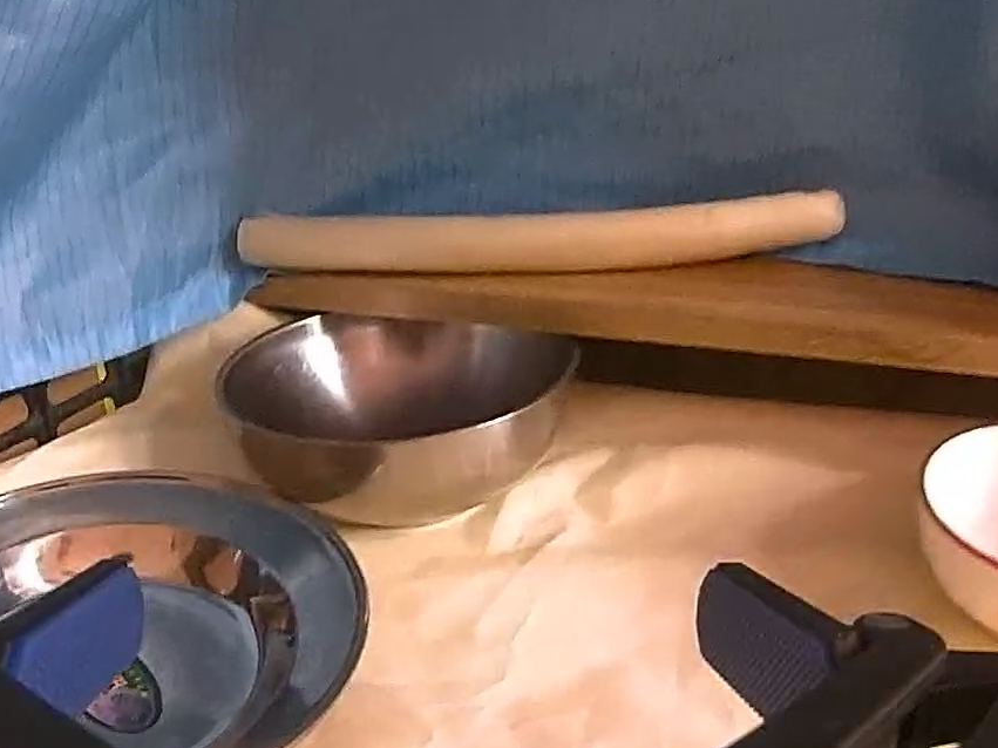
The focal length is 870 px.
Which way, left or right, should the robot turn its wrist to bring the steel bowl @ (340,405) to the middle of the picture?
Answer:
left
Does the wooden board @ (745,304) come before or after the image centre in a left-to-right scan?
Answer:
after
